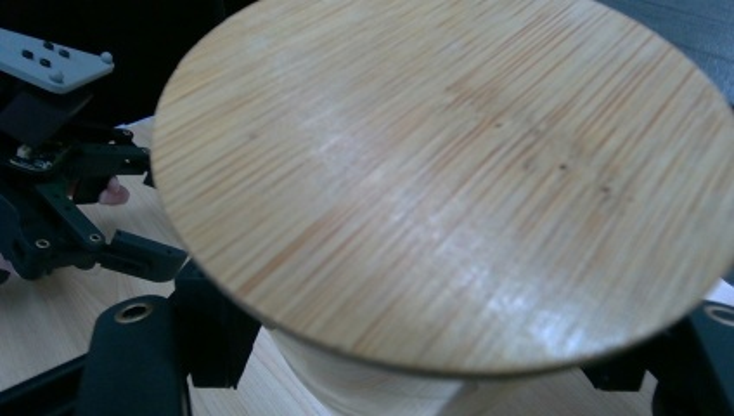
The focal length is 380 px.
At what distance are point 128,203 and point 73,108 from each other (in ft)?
0.578

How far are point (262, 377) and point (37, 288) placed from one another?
188 mm

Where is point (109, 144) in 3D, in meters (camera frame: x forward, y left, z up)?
(0.247, 0.170, 0.042)

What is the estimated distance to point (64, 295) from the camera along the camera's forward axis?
276 mm

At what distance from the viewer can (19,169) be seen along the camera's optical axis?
7.24 inches

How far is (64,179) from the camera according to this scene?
0.682 ft

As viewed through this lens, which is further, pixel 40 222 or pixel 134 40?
pixel 134 40

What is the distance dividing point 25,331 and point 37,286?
39 mm

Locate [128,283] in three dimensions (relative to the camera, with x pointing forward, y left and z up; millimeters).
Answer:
(286, 182, -57)

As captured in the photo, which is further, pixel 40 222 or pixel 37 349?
pixel 37 349

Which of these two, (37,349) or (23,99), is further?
(37,349)

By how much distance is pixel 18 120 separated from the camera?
17.7 centimetres

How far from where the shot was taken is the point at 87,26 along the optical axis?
861 mm

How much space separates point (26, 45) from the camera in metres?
0.177

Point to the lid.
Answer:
(450, 174)

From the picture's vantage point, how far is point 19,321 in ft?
0.855

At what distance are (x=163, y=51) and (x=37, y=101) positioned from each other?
95.4 cm

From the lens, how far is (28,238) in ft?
0.551
